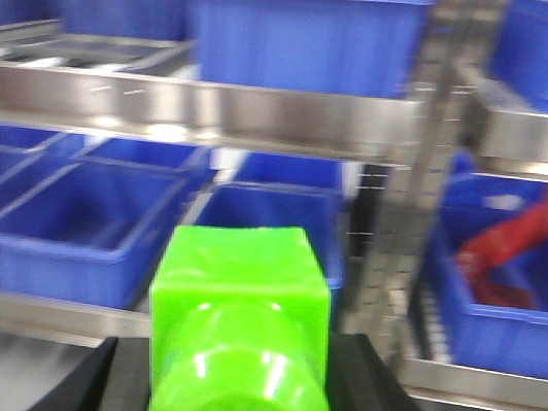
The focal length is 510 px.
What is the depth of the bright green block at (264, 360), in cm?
10.4
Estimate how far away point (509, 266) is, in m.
1.353
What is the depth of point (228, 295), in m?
0.100
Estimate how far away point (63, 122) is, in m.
0.890
